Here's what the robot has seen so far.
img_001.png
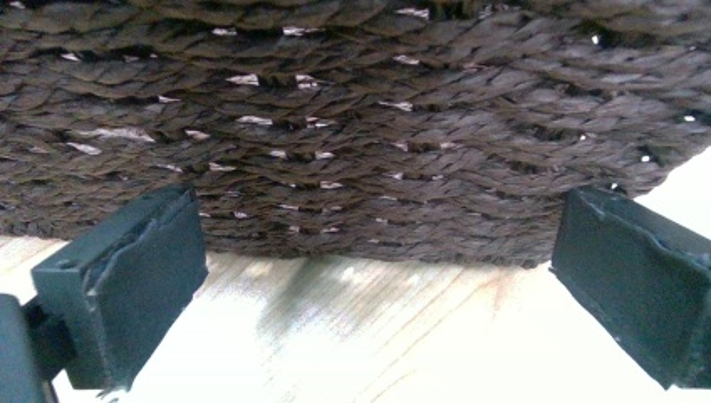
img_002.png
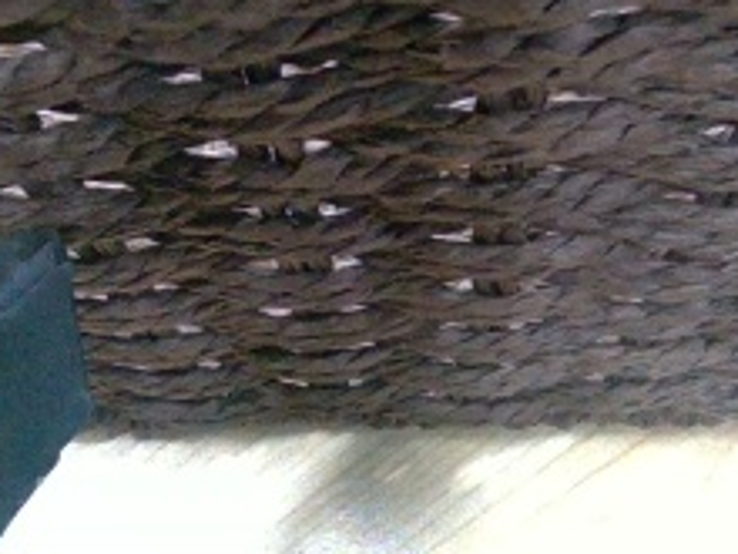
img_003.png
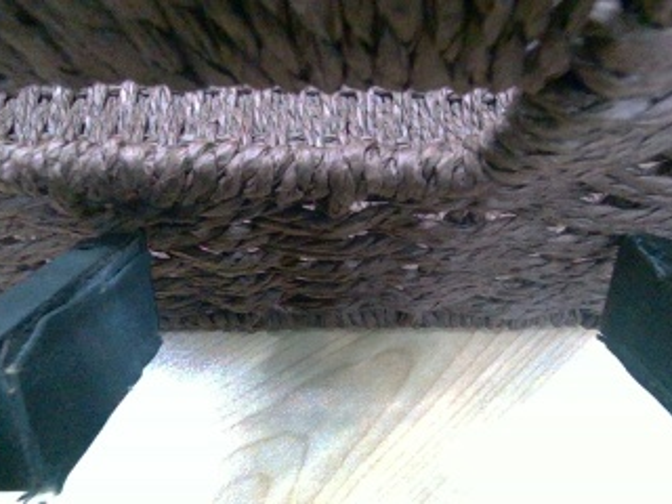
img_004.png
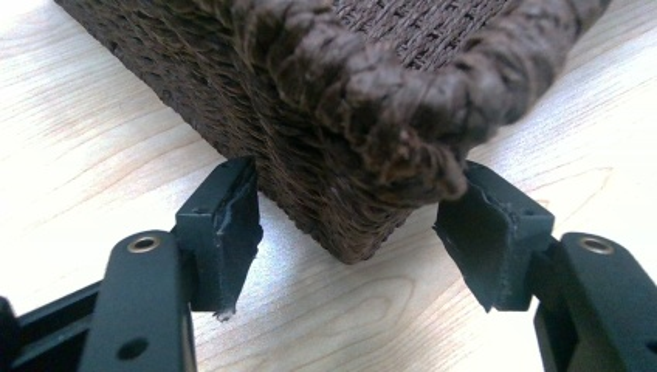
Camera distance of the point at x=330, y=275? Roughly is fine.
148 millimetres
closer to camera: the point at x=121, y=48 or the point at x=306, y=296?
The point at x=306, y=296
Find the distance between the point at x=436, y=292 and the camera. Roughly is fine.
144 millimetres
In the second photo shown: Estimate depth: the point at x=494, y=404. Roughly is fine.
134 millimetres
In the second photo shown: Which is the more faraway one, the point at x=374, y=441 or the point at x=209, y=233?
The point at x=374, y=441
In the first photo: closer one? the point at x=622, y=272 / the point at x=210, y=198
The point at x=622, y=272
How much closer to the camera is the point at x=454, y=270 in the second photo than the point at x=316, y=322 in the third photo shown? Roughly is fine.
25 millimetres
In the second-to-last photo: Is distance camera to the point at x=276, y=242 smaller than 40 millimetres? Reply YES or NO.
NO
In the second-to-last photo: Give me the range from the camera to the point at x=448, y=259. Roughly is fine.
89 millimetres
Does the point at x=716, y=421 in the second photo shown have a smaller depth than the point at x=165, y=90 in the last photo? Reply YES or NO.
YES
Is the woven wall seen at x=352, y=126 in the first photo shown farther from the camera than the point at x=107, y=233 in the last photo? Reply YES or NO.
NO
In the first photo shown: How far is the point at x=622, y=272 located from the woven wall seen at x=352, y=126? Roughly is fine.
57 millimetres
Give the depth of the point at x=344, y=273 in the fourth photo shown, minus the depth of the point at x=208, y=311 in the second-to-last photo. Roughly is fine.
38 millimetres
